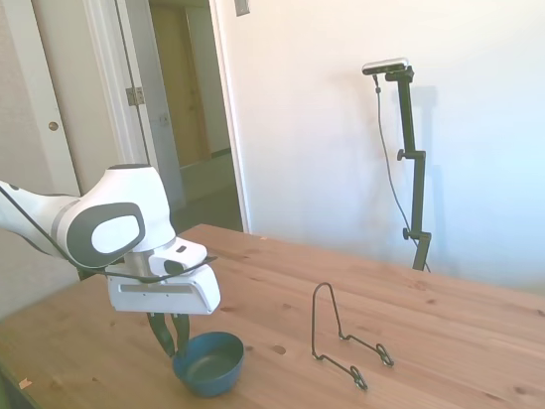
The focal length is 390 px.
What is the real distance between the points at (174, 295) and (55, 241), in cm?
20.1
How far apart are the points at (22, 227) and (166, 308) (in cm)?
25.1
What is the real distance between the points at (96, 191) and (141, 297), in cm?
21.0
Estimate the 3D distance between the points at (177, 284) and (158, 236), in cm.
8.7
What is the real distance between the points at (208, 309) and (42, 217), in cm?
28.5
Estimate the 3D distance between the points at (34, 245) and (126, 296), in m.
0.17
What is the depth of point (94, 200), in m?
0.54
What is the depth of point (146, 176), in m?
0.59
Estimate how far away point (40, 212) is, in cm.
57.7
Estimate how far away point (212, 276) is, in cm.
63.3
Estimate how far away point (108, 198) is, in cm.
55.0
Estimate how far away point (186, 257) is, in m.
0.60
